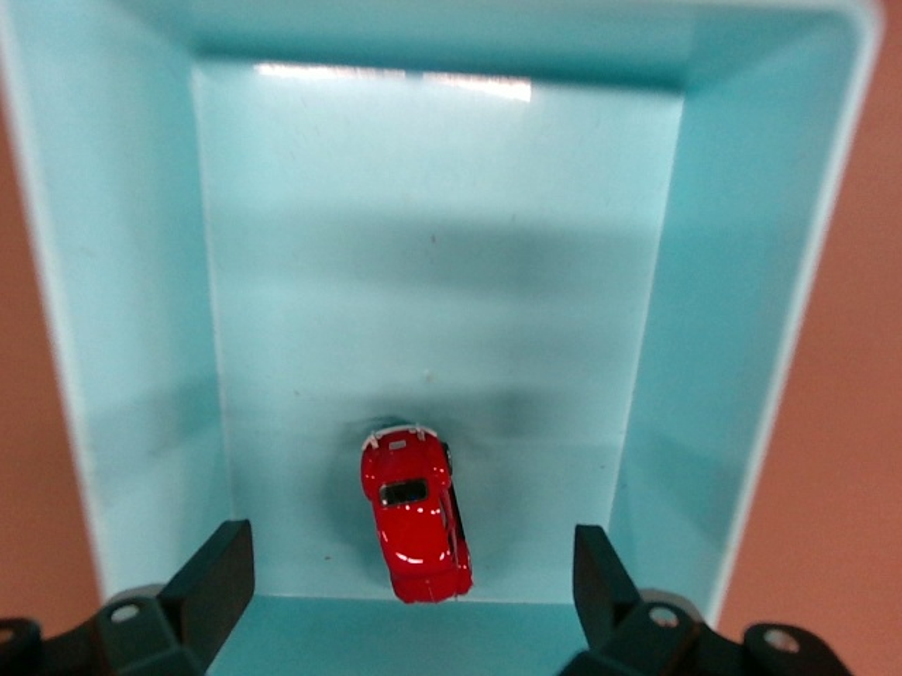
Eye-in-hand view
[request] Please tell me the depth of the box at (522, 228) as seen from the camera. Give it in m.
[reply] about 0.262 meters
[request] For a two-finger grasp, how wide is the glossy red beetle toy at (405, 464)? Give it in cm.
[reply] about 4.0 centimeters
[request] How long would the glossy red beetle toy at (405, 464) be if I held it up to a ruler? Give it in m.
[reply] about 0.090 meters
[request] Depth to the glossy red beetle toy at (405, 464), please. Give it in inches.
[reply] about 10.3 inches
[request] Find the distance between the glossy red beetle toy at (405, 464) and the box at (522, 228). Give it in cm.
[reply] about 12.6 centimeters
